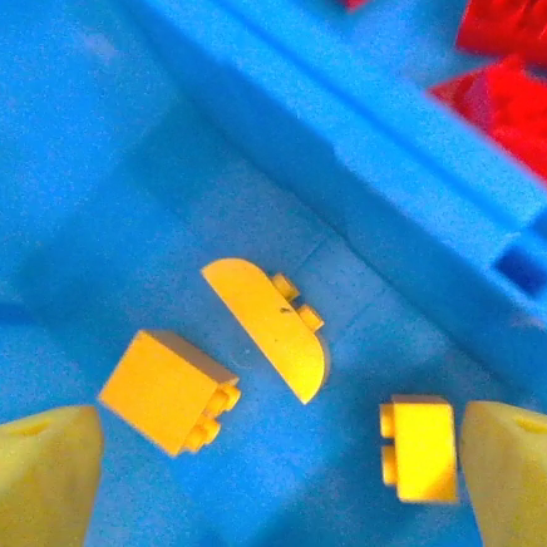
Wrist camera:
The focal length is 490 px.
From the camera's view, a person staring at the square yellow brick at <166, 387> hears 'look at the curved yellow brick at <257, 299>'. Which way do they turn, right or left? right
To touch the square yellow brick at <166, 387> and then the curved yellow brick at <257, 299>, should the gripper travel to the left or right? right
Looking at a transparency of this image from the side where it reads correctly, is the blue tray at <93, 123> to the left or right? left
